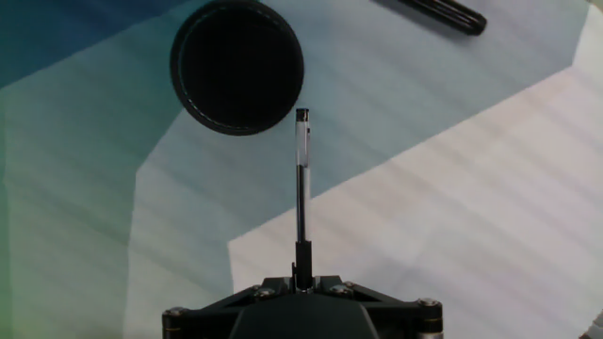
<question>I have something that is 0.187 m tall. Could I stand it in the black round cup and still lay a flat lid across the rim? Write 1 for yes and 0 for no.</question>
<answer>0</answer>
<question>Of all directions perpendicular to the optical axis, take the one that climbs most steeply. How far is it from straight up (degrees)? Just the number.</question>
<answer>77</answer>
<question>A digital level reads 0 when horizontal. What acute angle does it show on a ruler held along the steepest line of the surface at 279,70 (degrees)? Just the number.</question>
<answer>1</answer>
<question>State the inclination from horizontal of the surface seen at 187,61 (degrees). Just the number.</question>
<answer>90</answer>
